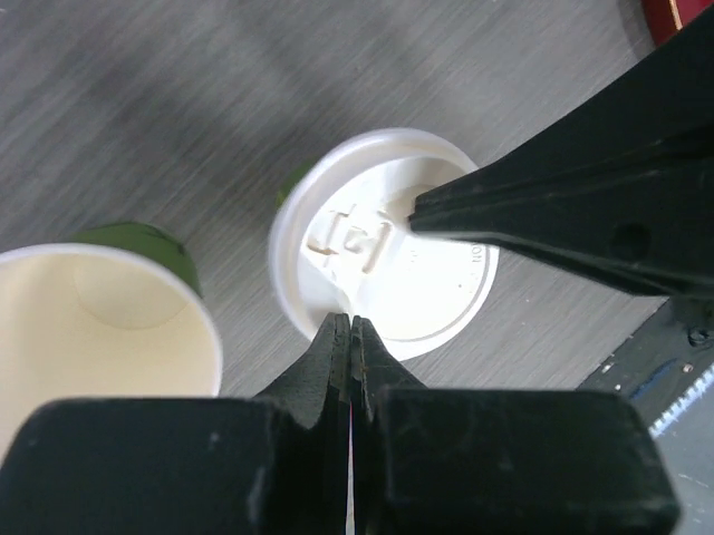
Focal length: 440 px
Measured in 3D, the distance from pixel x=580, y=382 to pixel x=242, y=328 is 11.4 inches.
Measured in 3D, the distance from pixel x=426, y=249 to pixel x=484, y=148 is 6.0 inches.
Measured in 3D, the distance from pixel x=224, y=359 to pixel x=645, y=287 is 8.9 inches.
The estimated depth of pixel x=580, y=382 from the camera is 14.8 inches.
